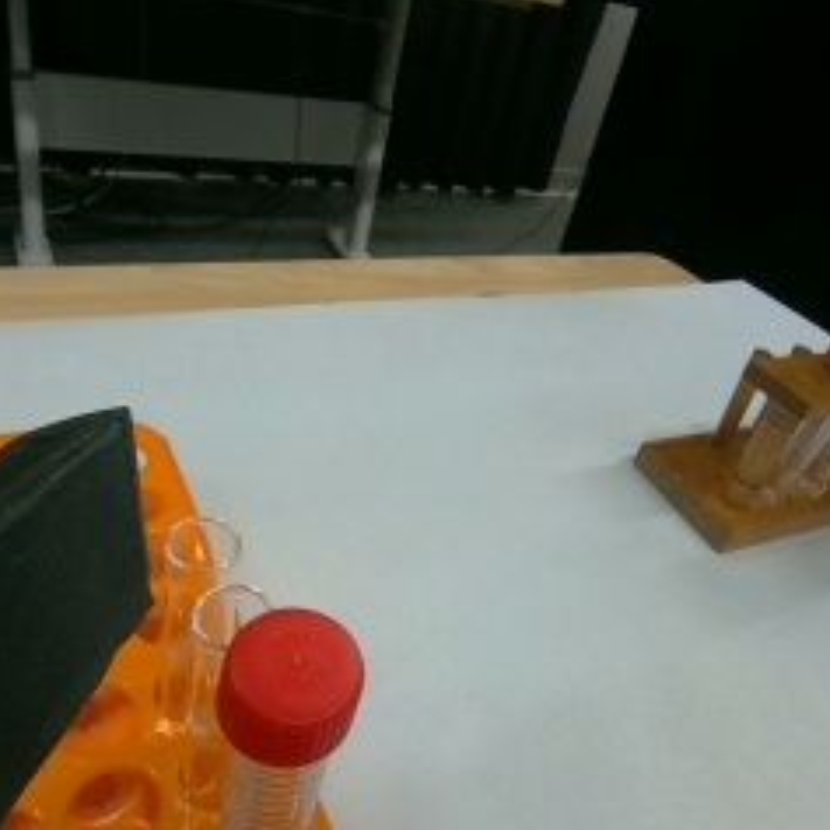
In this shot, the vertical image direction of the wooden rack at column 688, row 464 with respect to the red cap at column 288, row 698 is up.
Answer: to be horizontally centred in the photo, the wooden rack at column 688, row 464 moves left.
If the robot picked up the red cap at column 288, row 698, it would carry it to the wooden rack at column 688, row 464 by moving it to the right in the frame.
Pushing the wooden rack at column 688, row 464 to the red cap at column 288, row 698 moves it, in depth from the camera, closer
